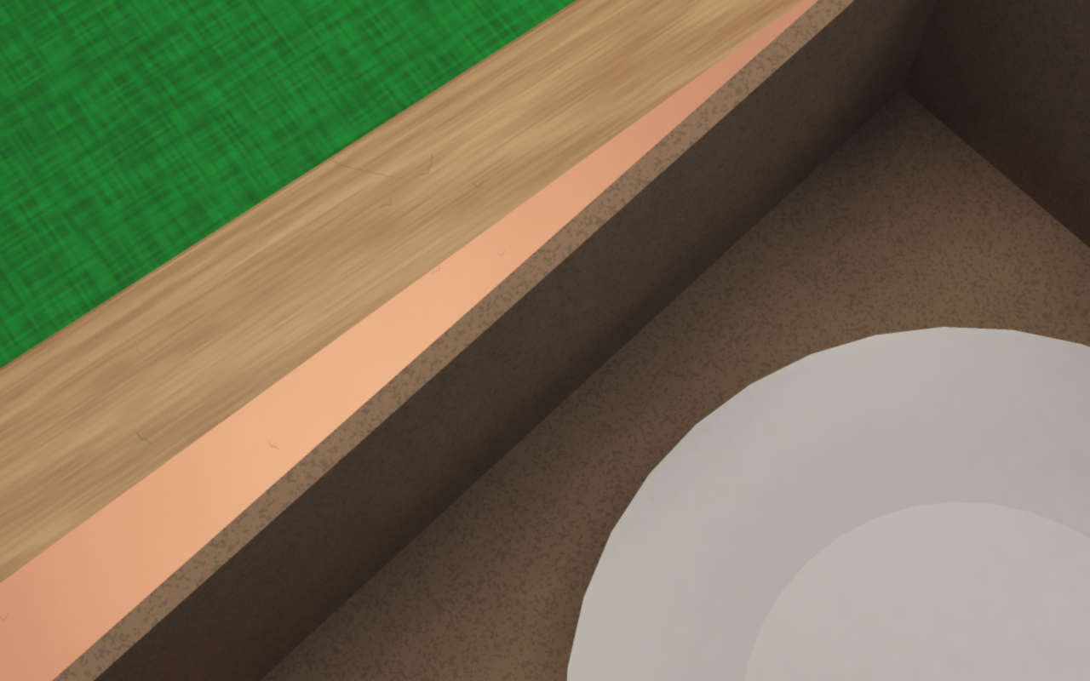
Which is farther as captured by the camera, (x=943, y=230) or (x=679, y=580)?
(x=943, y=230)

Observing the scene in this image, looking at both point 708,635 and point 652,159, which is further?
point 708,635

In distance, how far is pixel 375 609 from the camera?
0.514 m

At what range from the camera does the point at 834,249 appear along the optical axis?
55.2 cm

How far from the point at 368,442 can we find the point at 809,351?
18.3 cm

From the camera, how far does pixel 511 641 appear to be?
0.510 m

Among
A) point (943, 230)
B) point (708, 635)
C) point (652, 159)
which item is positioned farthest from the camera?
point (943, 230)

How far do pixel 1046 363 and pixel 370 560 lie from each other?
222 mm

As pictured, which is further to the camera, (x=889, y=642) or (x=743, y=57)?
(x=743, y=57)

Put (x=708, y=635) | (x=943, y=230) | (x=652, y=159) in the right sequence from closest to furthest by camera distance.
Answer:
(x=652, y=159) < (x=708, y=635) < (x=943, y=230)

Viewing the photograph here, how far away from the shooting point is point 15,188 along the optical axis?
129.3 cm

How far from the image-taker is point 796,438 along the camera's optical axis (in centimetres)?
51.5

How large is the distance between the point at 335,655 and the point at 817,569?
0.154 meters

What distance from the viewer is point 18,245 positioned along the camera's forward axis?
1.277 meters

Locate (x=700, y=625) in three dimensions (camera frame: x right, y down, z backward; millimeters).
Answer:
(48, 88, -500)

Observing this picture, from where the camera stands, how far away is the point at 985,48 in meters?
0.515

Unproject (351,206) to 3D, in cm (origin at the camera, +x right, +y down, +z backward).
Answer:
(-6.7, -4.7, -56.6)

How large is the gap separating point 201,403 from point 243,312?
0.034m

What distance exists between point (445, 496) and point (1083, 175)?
229mm

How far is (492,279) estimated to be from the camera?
1.819 ft

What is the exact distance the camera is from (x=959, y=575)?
509 mm

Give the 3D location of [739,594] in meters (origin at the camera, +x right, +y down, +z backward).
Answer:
(0.060, 0.079, -0.506)
